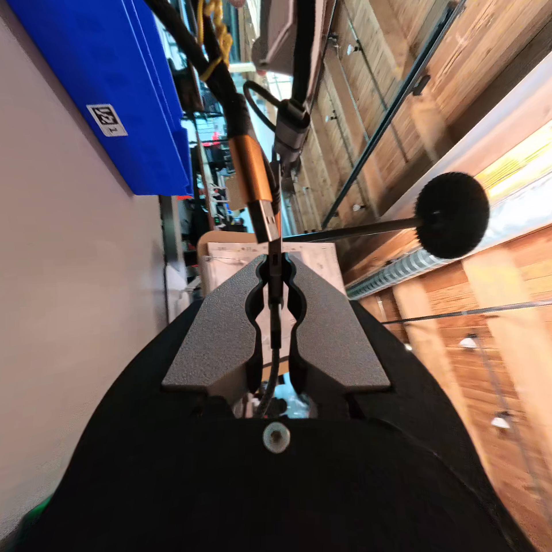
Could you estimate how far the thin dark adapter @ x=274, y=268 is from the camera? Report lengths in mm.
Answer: around 125 millimeters
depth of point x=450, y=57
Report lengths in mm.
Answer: around 2467 millimeters
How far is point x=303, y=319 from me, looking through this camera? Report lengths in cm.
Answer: around 8.5 centimeters
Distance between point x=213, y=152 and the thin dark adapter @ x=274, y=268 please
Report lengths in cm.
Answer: around 481.6 centimeters
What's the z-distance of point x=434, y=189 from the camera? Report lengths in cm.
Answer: around 113.4 centimeters
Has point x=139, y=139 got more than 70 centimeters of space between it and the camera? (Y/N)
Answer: N
